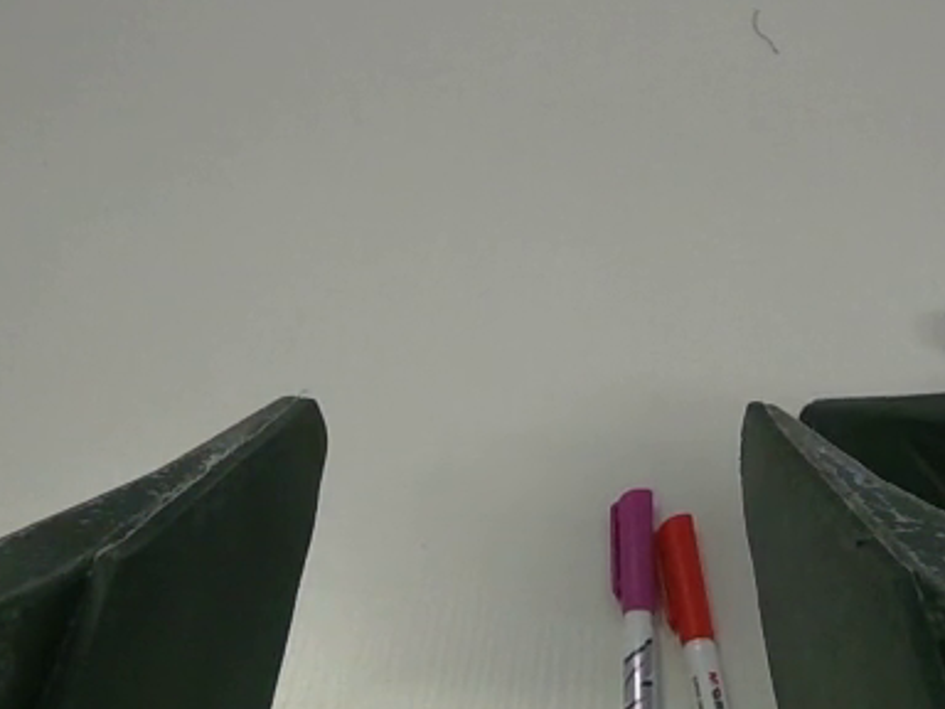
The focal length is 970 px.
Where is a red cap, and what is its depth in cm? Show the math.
Position in the image: (677, 532)
Opposite edges: (671, 518), (693, 640)
Apparent size = sqrt((693 - 671)^2 + (640 - 518)^2) = 124 px
True size ≈ 3.9 cm
Depth = focal length * true size / apparent size = 970 * 3.9 / 124 = 30.5 cm
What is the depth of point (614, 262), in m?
0.397
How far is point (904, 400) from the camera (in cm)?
24.3
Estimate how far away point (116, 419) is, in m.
0.336
